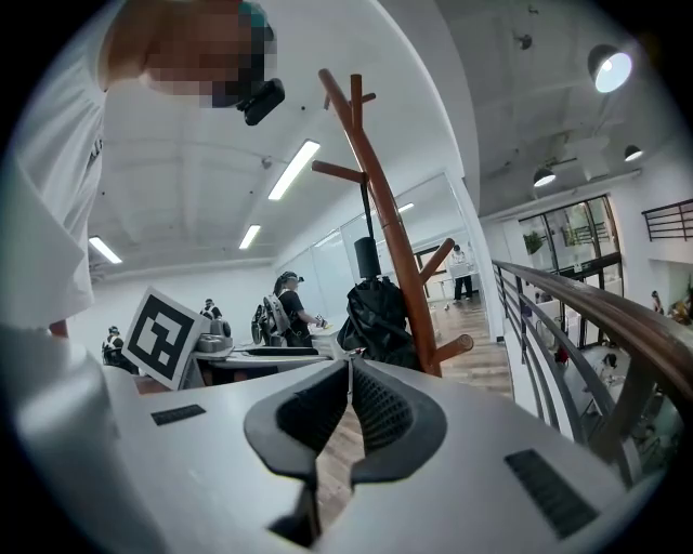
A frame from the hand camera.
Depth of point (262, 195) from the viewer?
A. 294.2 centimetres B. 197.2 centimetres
A
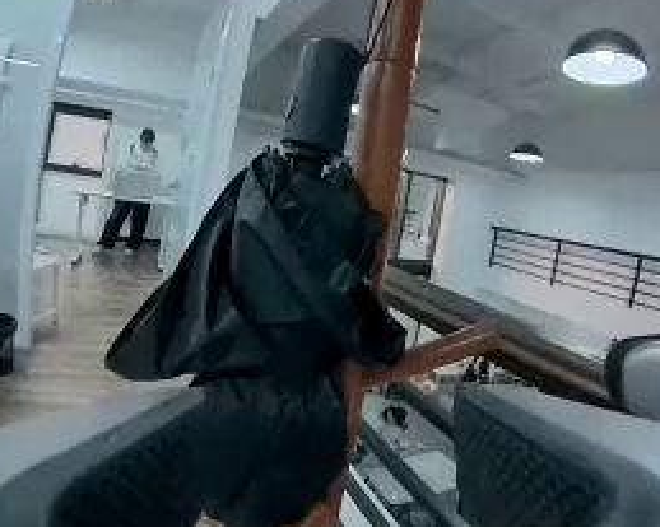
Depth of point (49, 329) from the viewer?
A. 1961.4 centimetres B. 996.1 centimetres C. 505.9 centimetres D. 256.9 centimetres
D
